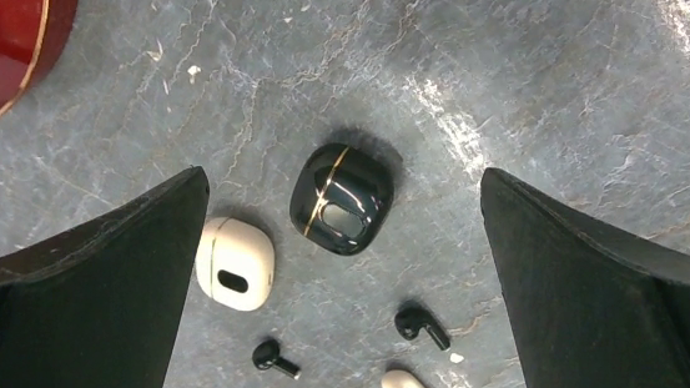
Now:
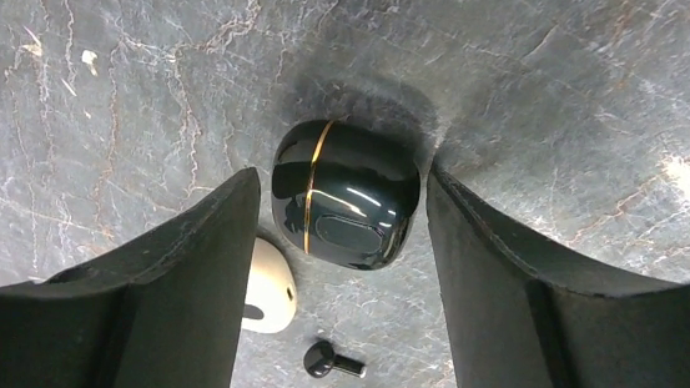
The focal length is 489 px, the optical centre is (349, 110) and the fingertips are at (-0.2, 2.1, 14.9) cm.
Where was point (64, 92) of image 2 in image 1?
[159, 90]
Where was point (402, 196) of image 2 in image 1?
[380, 206]
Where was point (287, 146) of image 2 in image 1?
[316, 156]
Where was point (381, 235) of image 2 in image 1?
[363, 226]
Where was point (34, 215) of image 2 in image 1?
[65, 183]
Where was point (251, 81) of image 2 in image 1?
[303, 111]
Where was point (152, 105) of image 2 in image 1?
[224, 113]
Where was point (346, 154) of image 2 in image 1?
[355, 167]
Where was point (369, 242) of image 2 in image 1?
[355, 229]
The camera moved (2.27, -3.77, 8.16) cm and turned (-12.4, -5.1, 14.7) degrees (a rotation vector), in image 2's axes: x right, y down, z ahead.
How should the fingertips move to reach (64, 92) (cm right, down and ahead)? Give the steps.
Match in image 1: (159, 90)
Lens distortion: small
With the camera's turn undone = (159, 90) rotated by (12.4, 5.1, -14.7) degrees = (191, 29)
Disparity in x = 191 − 64 = 127 px
Pixels from centre = 191 − 349 = -158 px
Depth = (focal length × move right − pixels from centre × move ahead) / disparity = (489 × 2.27 − (-158) × 8.16) / 127 = (1110.03 − (-1289.28)) / 127 = 2399.31 / 127 = 18.9 cm
Right of the camera ≈ -11.2 cm
Down from the camera ≈ -0.7 cm
Offset = (right, down, depth) − fingertips = (-11.2, -0.7, 18.9) − (-0.2, 2.1, 14.9) = (-11.0, -2.8, 4.0) cm
Would closing now pinch that exact spot? no
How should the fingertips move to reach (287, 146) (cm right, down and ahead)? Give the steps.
Match in image 1: (316, 156)
Lens distortion: small
With the camera's turn undone = (316, 156) rotated by (12.4, 5.1, -14.7) degrees = (358, 52)
Disparity in y = 52 − 146 = -94 px
Pixels from centre = 52 − 110 = -58 px
Depth = (focal length × move down − pixels from centre × move ahead) / disparity = (489 × (-3.77) − (-58) × 8.16) / (-94) = (-1843.53 − (-473.28)) / (-94) = -1370.25 / (-94) = 14.6 cm
Right of the camera = (x − centre x) × depth / focal length = (287 − 349) × 14.6 / 489 = -1.9 cm
Down from the camera = (y − centre y) × depth / focal length = (146 − 110) × 14.6 / 489 = 1.1 cm
Offset = (right, down, depth) − fingertips = (-1.9, 1.1, 14.6) − (-0.2, 2.1, 14.9) = (-1.7, -1.0, -0.3) cm
Would closing now pinch that exact spot? maybe
